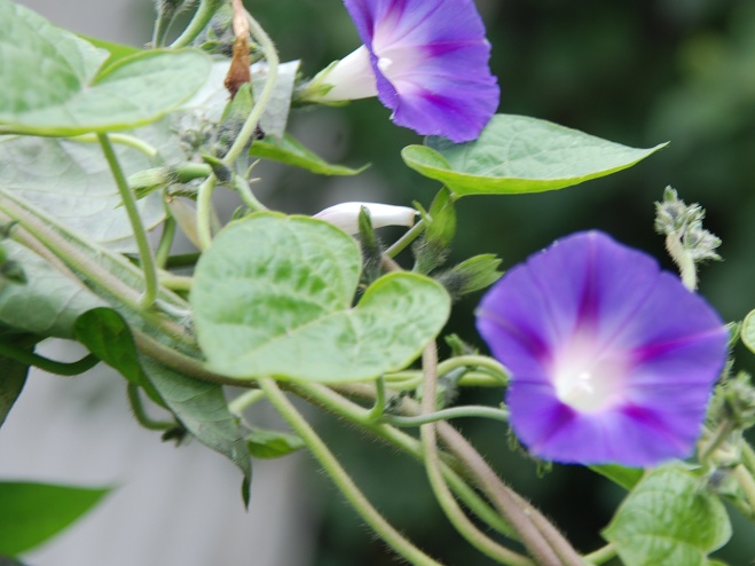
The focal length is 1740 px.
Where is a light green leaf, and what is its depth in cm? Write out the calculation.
Location: (520, 158)
Edges: (406, 163), (665, 144)
Apparent span = sqrt((665 - 406)**2 + (163 - 144)**2) = 260 px
Physical span ~ 6.2 cm
Distance = focal length * physical span / apparent span = 1740 * 6.2 / 260 = 41.5 cm
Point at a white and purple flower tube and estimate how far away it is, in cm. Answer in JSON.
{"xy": [417, 46], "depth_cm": 42.9}
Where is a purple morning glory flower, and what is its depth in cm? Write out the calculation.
Location: (603, 353)
Edges: (509, 270), (697, 435)
Apparent span = sqrt((697 - 509)**2 + (435 - 270)**2) = 250 px
Physical span ~ 4.8 cm
Distance = focal length * physical span / apparent span = 1740 * 4.8 / 250 = 33.4 cm
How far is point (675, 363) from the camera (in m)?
0.338
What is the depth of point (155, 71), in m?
0.348
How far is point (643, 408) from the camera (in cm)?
33.8
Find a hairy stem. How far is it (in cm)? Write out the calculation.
Location: (133, 222)
Edges: (105, 133), (154, 300)
Apparent span = sqrt((154 - 105)**2 + (300 - 133)**2) = 174 px
Physical span ~ 3.6 cm
Distance = focal length * physical span / apparent span = 1740 * 3.6 / 174 = 36.0 cm
